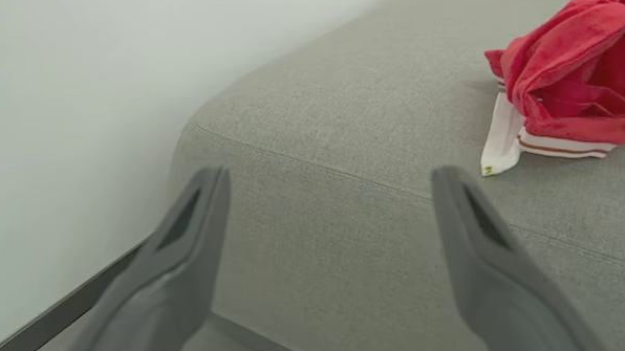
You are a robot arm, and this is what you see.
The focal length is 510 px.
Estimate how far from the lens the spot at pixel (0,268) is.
About 0.654 meters from the camera.
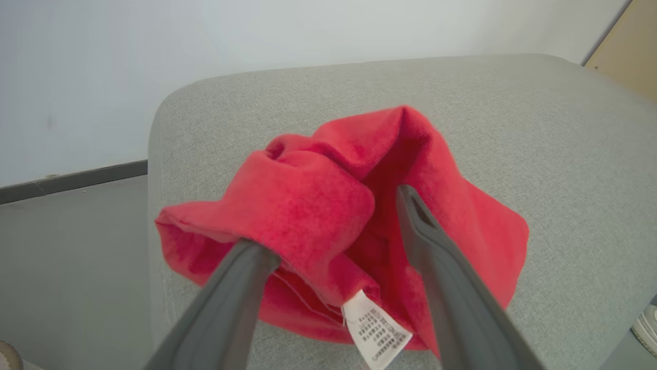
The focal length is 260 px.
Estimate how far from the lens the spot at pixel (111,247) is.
About 0.591 meters from the camera.
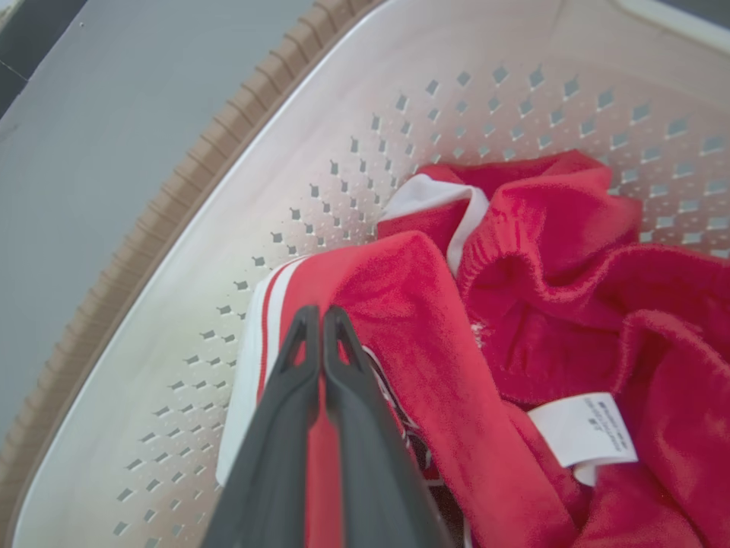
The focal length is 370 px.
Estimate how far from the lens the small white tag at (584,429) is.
About 0.151 meters from the camera.
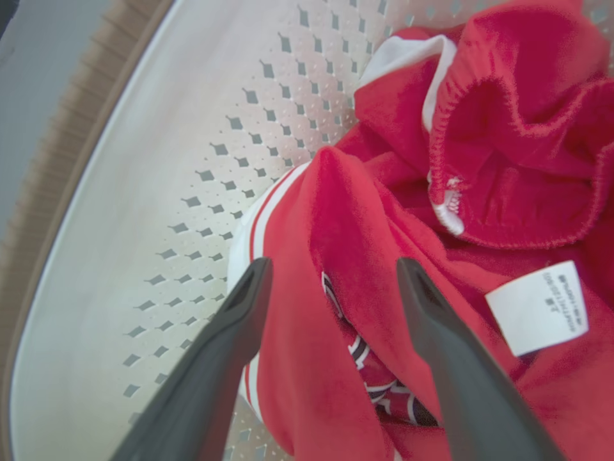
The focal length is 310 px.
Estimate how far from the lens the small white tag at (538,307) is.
About 0.103 meters from the camera.
